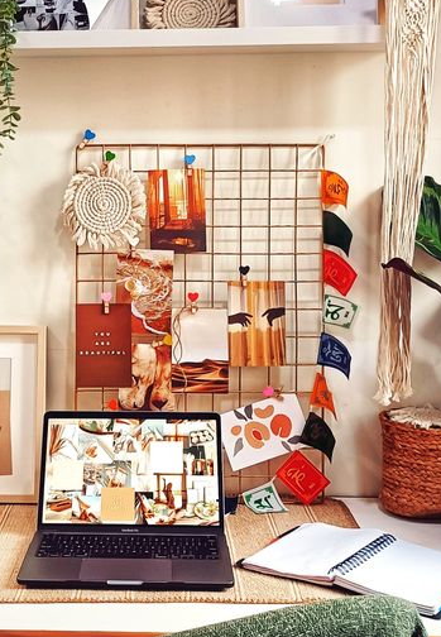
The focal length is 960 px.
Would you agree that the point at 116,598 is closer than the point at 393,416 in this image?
Yes

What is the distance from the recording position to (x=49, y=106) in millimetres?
1840

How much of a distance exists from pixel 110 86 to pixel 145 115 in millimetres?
89

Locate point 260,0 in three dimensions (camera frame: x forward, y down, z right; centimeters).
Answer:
(176, -59, 7)

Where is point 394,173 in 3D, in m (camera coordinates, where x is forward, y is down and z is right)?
(1.74, -0.26, 0.31)

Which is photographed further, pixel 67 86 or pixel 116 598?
pixel 67 86

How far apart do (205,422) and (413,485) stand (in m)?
0.40

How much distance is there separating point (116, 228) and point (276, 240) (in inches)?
12.4

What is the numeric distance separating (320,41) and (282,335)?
56cm

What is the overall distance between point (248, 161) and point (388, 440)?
59 cm

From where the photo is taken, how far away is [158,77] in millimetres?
1841

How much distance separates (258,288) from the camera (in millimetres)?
1878

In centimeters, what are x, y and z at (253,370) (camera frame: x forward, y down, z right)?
(191, 10, 6)

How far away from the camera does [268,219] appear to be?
1.88 m

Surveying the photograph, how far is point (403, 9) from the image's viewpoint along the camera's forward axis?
1.68 meters

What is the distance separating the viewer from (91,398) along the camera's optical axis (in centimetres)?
190

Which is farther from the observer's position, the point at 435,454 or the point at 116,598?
the point at 435,454

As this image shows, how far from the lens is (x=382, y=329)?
71.4 inches

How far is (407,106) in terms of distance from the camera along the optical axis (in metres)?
1.72

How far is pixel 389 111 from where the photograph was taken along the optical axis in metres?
1.72

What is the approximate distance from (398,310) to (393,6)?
0.54 metres
